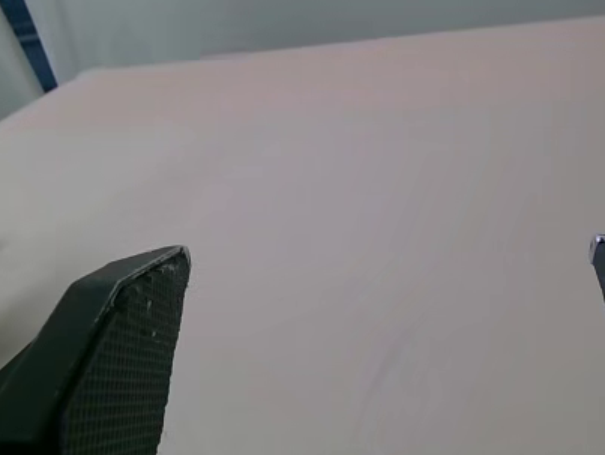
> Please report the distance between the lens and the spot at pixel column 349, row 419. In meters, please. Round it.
About 0.23 meters
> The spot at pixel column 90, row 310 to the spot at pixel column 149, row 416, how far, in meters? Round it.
About 0.02 meters
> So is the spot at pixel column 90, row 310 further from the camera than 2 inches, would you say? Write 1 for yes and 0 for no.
1
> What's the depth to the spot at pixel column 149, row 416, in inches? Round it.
About 3 inches
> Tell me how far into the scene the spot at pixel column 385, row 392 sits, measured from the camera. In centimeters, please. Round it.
About 23 centimeters
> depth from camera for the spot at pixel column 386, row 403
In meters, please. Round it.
About 0.23 meters
